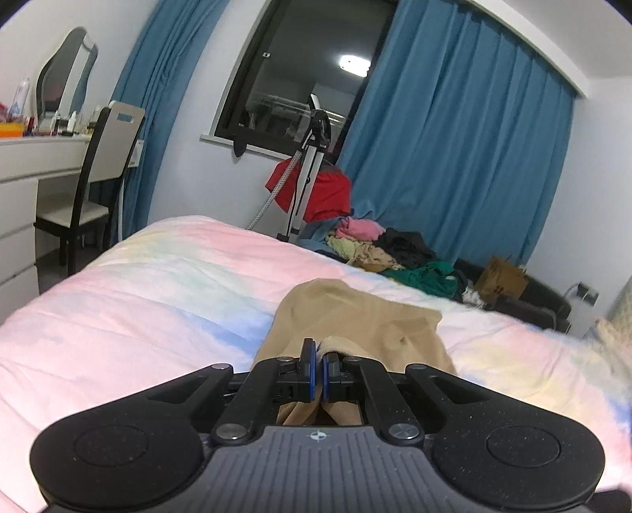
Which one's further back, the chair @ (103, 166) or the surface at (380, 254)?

The surface at (380, 254).

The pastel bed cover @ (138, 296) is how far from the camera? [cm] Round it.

34 centimeters.

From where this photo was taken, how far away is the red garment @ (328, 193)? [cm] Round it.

135 centimeters.

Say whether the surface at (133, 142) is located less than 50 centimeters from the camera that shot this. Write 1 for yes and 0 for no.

0

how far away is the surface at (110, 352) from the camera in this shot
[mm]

237 millimeters.

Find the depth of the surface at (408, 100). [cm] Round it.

145 centimeters.

